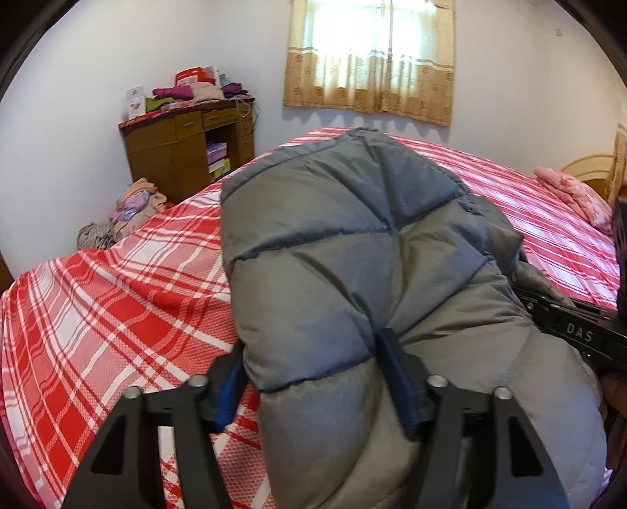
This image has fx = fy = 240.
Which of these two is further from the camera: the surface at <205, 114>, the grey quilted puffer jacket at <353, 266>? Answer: surface at <205, 114>
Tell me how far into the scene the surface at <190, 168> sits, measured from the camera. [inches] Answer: 53.5
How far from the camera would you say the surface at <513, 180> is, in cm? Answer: 73.1
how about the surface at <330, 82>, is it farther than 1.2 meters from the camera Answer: yep
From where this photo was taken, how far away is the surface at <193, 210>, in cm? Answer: 33.4
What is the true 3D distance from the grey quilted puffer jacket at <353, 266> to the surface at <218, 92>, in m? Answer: 2.103
